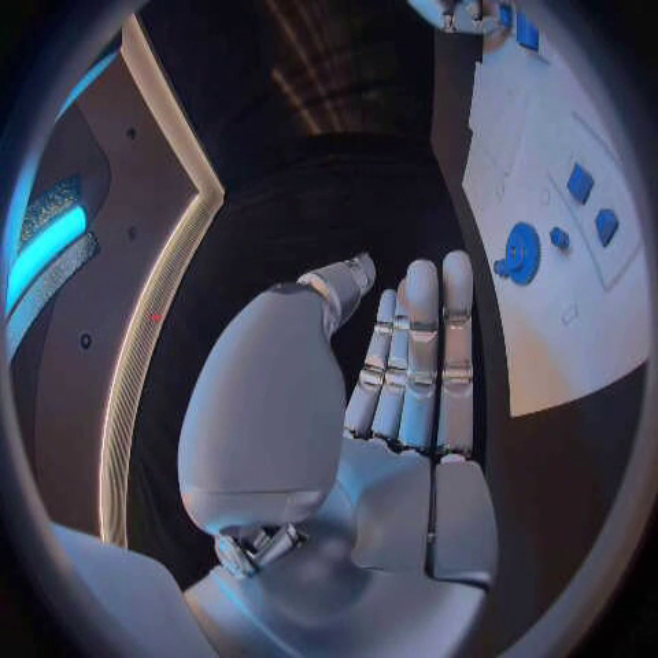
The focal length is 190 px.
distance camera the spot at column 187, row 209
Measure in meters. about 1.20 meters
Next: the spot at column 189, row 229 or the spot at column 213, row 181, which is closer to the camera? the spot at column 189, row 229
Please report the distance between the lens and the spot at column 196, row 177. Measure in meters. about 1.26 meters
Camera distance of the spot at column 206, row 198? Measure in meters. about 1.34 meters
